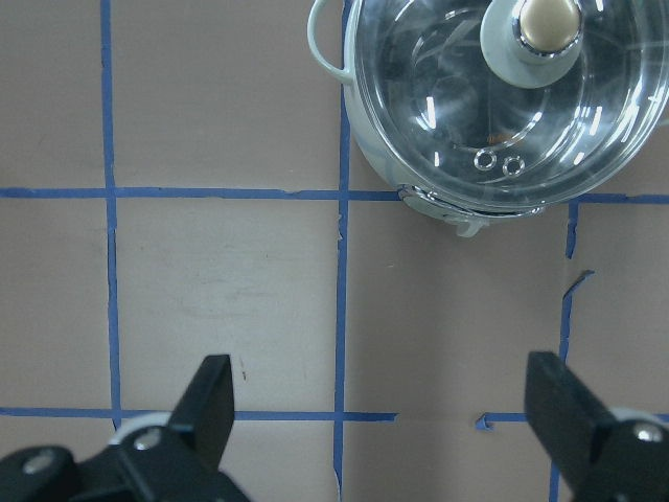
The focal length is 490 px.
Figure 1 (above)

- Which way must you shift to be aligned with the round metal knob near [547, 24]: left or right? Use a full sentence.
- In the photo, the round metal knob near [547, 24] is found to the right of the gripper.
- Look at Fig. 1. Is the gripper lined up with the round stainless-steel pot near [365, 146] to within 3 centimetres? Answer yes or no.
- No
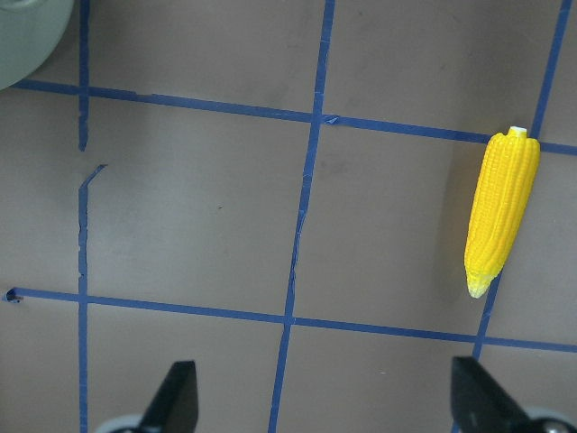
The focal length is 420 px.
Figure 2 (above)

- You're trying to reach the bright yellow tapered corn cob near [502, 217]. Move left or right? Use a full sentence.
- In the photo, the bright yellow tapered corn cob near [502, 217] is found to the right of the gripper.
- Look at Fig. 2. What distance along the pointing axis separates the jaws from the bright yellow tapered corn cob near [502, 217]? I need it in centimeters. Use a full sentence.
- The forward offset of the bright yellow tapered corn cob near [502, 217] from the gripper's fingertips along the gripper's pointing direction is 27.4 centimetres.
